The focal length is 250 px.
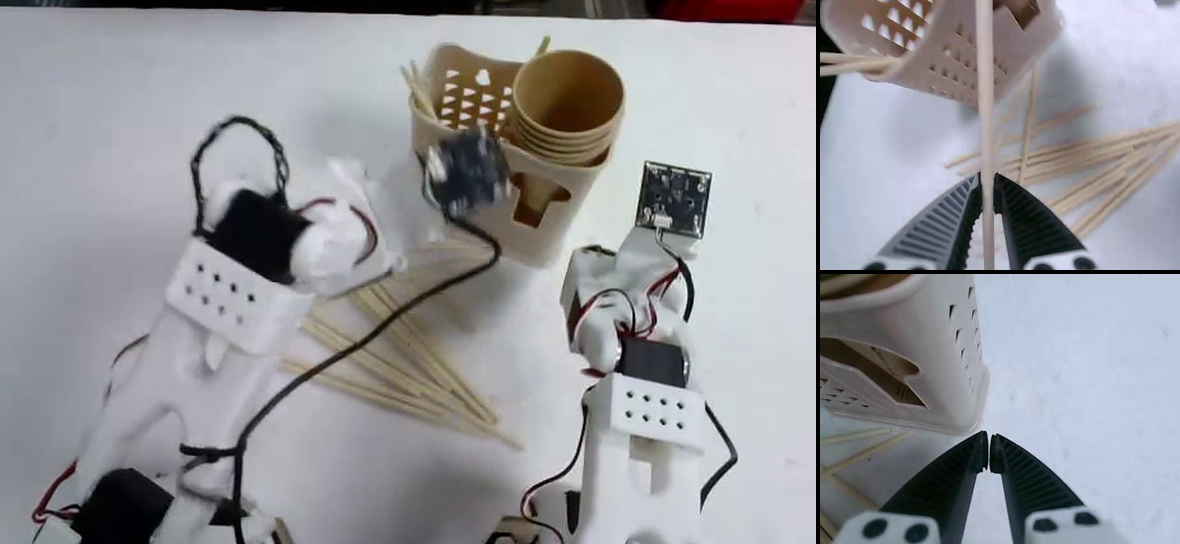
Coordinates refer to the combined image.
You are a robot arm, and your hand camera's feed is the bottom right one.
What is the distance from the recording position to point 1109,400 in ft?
0.736

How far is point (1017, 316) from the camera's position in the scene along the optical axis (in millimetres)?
258

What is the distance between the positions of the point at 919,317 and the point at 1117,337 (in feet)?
0.715

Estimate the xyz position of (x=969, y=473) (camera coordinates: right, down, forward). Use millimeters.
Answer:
(-11, 29, 109)

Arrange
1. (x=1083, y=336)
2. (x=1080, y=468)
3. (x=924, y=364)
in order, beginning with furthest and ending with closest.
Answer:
(x=1083, y=336) → (x=1080, y=468) → (x=924, y=364)

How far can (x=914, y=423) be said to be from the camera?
0.216 meters

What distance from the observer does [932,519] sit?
7.5 centimetres

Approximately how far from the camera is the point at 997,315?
10.24 inches

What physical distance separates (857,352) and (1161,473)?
0.226 meters

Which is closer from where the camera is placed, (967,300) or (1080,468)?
(967,300)

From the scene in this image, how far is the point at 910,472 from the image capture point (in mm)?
209

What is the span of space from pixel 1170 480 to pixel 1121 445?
43 mm

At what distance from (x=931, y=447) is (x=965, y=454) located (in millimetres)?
107

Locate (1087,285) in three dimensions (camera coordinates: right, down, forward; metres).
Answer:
(0.095, -0.125, 0.269)

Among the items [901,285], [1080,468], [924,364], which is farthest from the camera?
[1080,468]

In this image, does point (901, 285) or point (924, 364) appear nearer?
point (901, 285)

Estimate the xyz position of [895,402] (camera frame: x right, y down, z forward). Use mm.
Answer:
(-66, -2, 167)

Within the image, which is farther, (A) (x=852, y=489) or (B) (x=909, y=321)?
(A) (x=852, y=489)

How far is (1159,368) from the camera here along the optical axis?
0.233 m

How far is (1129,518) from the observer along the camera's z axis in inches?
7.56

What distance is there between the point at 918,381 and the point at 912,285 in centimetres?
5.9

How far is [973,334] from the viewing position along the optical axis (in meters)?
0.154
